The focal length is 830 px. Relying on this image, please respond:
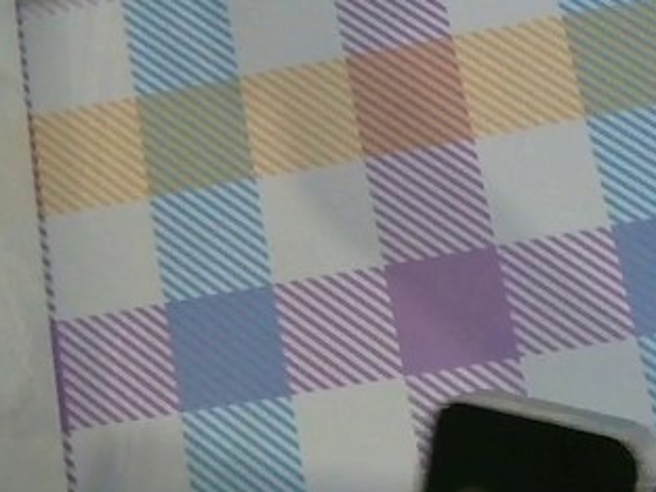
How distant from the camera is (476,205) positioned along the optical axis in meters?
0.665

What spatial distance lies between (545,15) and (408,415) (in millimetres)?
340

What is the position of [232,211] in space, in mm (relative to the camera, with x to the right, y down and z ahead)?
(-78, -28, 668)

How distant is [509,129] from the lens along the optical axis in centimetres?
67.6

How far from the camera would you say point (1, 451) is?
454mm

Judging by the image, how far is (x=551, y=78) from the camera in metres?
0.684

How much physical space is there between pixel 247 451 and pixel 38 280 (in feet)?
0.668

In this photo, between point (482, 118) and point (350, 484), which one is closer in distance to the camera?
point (350, 484)

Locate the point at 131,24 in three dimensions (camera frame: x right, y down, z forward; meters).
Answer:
(-0.168, -0.189, 0.704)

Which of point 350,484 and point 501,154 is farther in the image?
point 501,154

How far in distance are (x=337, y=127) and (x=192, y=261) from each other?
0.525 feet

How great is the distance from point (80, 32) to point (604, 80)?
43.3 cm

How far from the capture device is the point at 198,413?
0.634m

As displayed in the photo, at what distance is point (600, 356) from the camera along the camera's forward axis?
2.093ft

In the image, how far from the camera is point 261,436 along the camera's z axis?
0.630 meters

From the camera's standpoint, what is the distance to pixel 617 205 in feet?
2.172

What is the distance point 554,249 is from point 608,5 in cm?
20.6

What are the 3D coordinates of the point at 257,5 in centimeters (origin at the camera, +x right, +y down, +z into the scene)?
(-6.0, -20.1, 70.4)

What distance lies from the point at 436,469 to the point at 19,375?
40.7cm

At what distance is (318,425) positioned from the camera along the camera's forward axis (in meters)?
0.631
